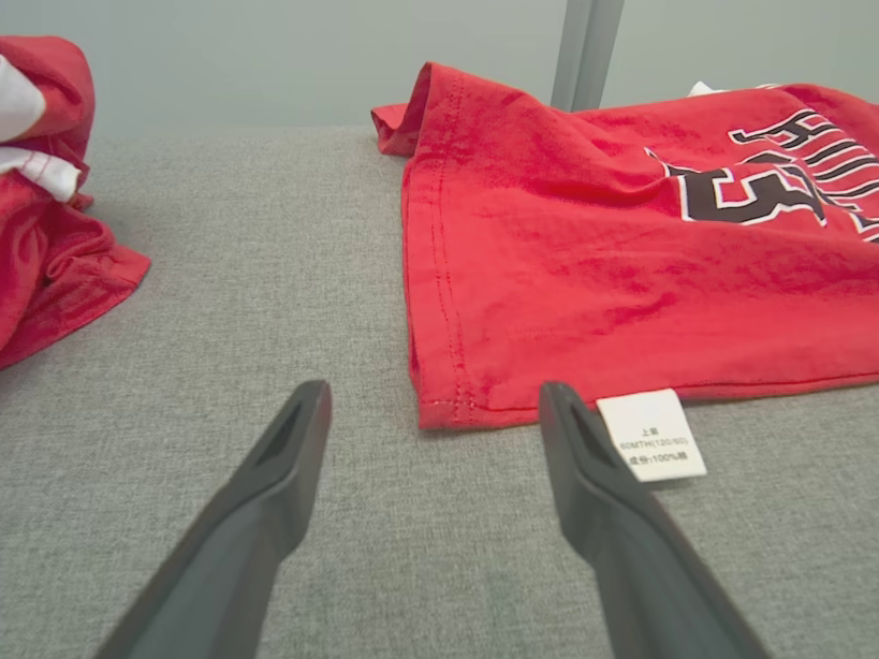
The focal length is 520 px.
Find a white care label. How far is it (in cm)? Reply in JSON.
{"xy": [645, 416], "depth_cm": 16.7}
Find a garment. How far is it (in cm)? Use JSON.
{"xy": [731, 243], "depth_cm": 21.3}
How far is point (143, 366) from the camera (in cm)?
19.0
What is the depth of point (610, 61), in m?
0.665
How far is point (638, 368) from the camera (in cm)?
18.6
